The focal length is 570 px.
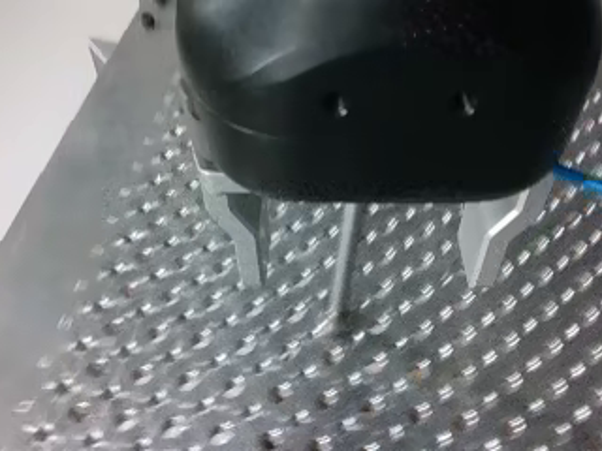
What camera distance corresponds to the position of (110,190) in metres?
0.315

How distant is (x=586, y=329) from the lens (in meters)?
0.267

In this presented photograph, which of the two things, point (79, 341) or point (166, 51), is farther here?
point (166, 51)

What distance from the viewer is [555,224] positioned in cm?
30.6

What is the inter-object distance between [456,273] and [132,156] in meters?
0.190

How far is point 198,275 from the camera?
0.923ft

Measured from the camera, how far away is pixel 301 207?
0.310 m

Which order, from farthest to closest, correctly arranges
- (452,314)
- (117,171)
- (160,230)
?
1. (117,171)
2. (160,230)
3. (452,314)

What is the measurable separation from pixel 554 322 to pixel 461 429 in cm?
7.4

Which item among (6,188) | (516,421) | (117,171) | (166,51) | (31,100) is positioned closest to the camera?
(516,421)

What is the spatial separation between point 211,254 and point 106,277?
5.1 cm

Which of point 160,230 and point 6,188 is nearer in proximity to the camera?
point 160,230

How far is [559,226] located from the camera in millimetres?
305

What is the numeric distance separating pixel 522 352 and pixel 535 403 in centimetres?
2.4

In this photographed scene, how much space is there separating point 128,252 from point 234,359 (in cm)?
8.0

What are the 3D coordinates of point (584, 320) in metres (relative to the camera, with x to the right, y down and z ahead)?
(0.137, 0.046, 0.270)

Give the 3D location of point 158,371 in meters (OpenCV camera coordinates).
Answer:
(-0.062, 0.064, 0.251)

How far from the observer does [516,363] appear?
0.840 feet

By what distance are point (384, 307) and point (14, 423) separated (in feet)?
0.545

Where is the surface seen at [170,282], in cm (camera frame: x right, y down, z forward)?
(-6.3, 2.8, 27.9)

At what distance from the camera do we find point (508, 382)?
0.822 ft

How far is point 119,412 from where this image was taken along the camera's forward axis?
9.42 inches

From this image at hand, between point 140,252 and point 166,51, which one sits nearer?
point 140,252
